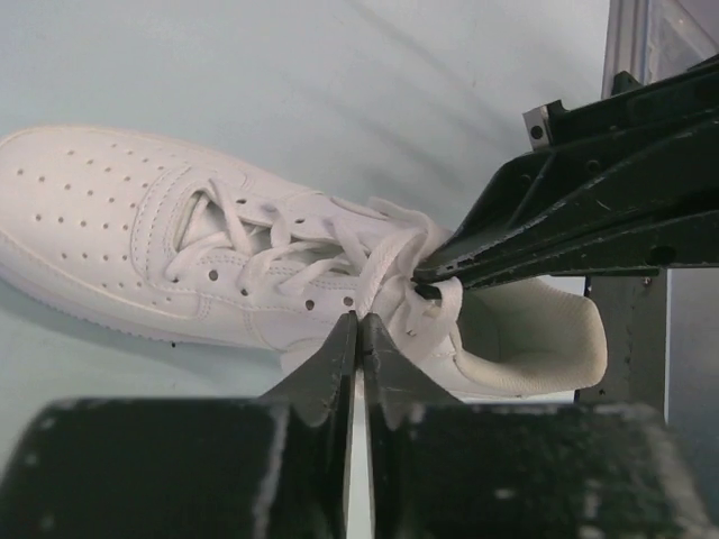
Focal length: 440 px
In this image, is the spot at x=413, y=277 over 400 millimetres away from the camera? Return a boolean.
Answer:
False
distance camera the spot at x=56, y=127
In mm, please. A rough figure will do. Don't use digits.
Answer:
One hundred seventy-four millimetres
Out of the spot at x=324, y=115 and the spot at x=18, y=428, which is closer in?
Answer:
The spot at x=18, y=428
